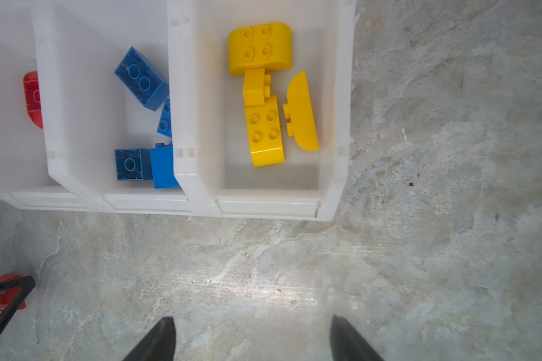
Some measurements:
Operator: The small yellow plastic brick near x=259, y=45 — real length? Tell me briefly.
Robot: Probably 6.0 cm.
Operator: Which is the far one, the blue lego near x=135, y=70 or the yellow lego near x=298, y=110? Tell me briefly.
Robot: The blue lego, I'd say.
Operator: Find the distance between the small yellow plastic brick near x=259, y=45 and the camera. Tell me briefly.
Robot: Close to 21.0 cm.
